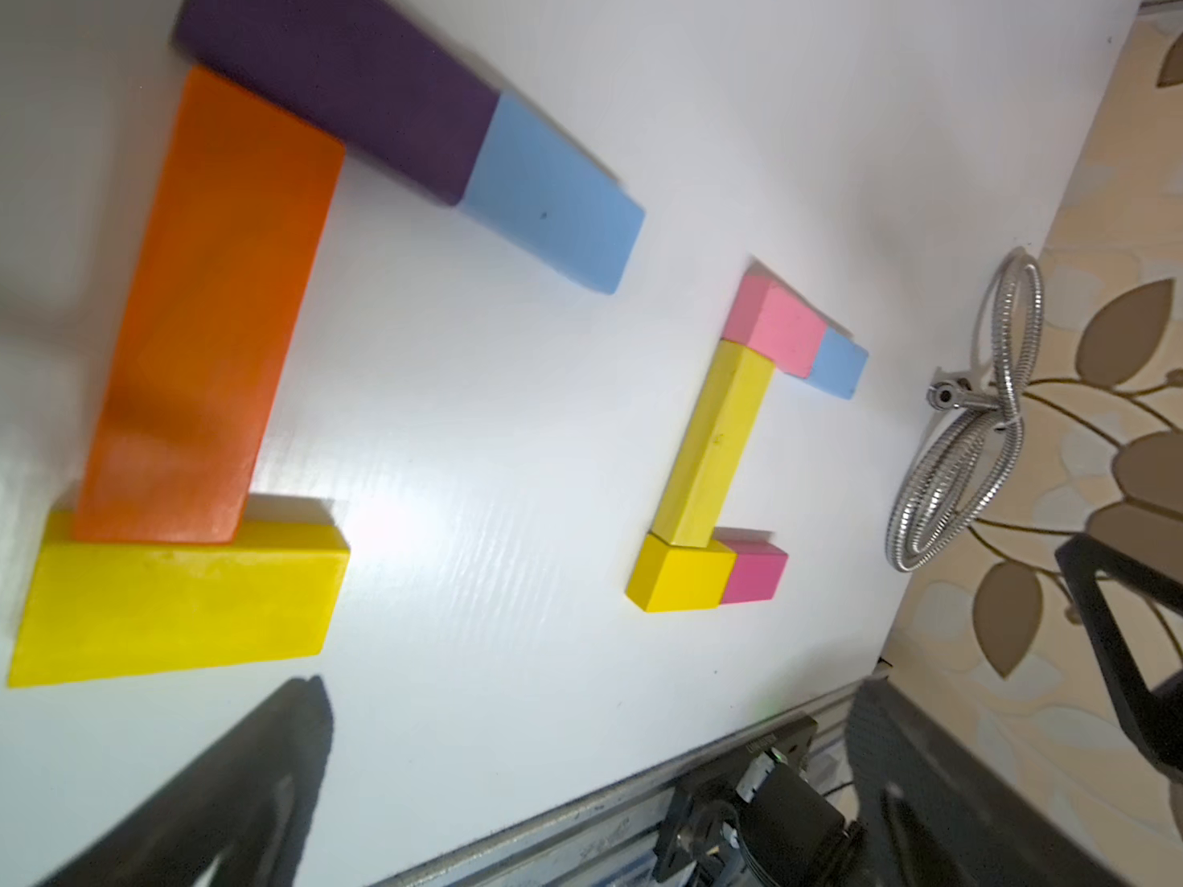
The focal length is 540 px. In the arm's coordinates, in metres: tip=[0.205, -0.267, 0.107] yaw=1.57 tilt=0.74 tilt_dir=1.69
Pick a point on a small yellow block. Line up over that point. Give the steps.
Small yellow block: pixel (127, 610)
Spot straight below the gripper: (382, 493)
Gap right in the picture ≈ -0.059 m
Gap up in the picture ≈ 0.001 m
Picture right, in the arm's axes = (cos(yaw), sin(yaw)) = (cos(1.57), sin(1.57)) = (0.001, 1.000)
Picture up, in the arm's axes = (-sin(yaw), cos(yaw)) = (-1.000, 0.001)
Move = gap right · picture right + gap up · picture up = -0.059 · (0.001, 1.000) + 0.001 · (-1.000, 0.001) = (-0.001, -0.059) m
Target = tip + move = (0.205, -0.267) + (-0.001, -0.059) = (0.204, -0.326) m
Distance to move = √((-0.001)² + (-0.059)²) = 0.059 m
Lined up before the move (within 0.02 m)? 0.059 ≥ 0.02, so no
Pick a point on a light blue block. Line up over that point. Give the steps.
Light blue block: pixel (540, 195)
Spot straight below the gripper: (382, 493)
Gap right in the picture ≈ 0.049 m
Gap up in the picture ≈ 0.076 m
Picture right, in the arm's axes = (cos(yaw), sin(yaw)) = (cos(1.57), sin(1.57)) = (0.001, 1.000)
Picture up, in the arm's axes = (-sin(yaw), cos(yaw)) = (-1.000, 0.001)
Move = gap right · picture right + gap up · picture up = 0.049 · (0.001, 1.000) + 0.076 · (-1.000, 0.001) = (-0.076, 0.049) m
Target = tip + move = (0.205, -0.267) + (-0.076, 0.049) = (0.129, -0.218) m
Distance to move = √((-0.076)² + 0.049²) = 0.090 m
Lined up before the move (within 0.02 m)? 0.090 ≥ 0.02, so no
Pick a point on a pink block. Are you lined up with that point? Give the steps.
Pink block: pixel (776, 326)
Spot straight below the gripper: (382, 493)
Gap right in the picture ≈ 0.173 m
Gap up in the picture ≈ 0.020 m
Picture right, in the arm's axes = (cos(yaw), sin(yaw)) = (cos(1.57), sin(1.57)) = (0.001, 1.000)
Picture up, in the arm's axes = (-sin(yaw), cos(yaw)) = (-1.000, 0.001)
Move = gap right · picture right + gap up · picture up = 0.173 · (0.001, 1.000) + 0.020 · (-1.000, 0.001) = (-0.020, 0.173) m
Target = tip + move = (0.205, -0.267) + (-0.020, 0.173) = (0.185, -0.094) m
Distance to move = √((-0.020)² + 0.173²) = 0.174 m
Lined up (within 0.02 m)? 0.174 ≥ 0.02, so no
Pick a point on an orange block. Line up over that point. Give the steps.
Orange block: pixel (250, 171)
Spot straight below the gripper: (382, 493)
Gap right in the picture ≈ -0.018 m
Gap up in the picture ≈ 0.082 m
Picture right, in the arm's axes = (cos(yaw), sin(yaw)) = (cos(1.57), sin(1.57)) = (0.001, 1.000)
Picture up, in the arm's axes = (-sin(yaw), cos(yaw)) = (-1.000, 0.001)
Move = gap right · picture right + gap up · picture up = -0.018 · (0.001, 1.000) + 0.082 · (-1.000, 0.001) = (-0.082, -0.018) m
Target = tip + move = (0.205, -0.267) + (-0.082, -0.018) = (0.123, -0.285) m
Distance to move = √((-0.082)² + (-0.018)²) = 0.084 m
Lined up before the move (within 0.02 m)? 0.084 ≥ 0.02, so no
